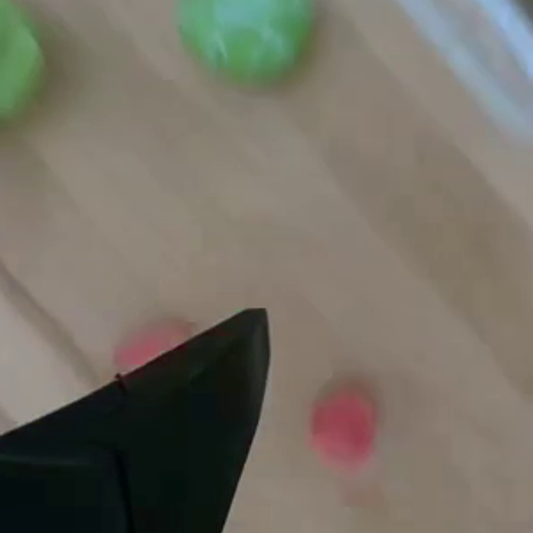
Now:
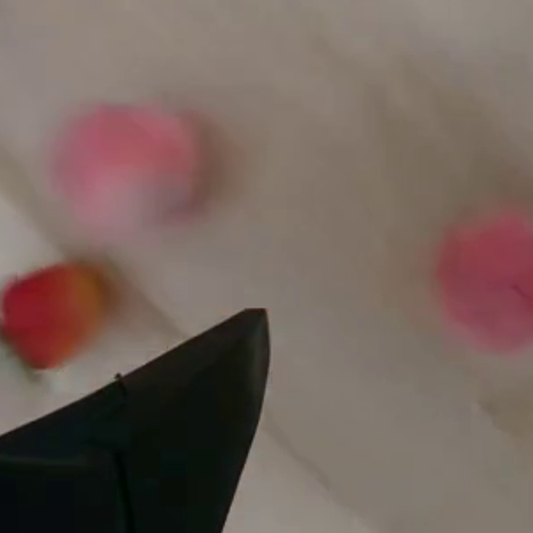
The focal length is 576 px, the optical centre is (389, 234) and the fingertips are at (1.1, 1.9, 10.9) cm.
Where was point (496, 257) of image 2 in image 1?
[342, 419]
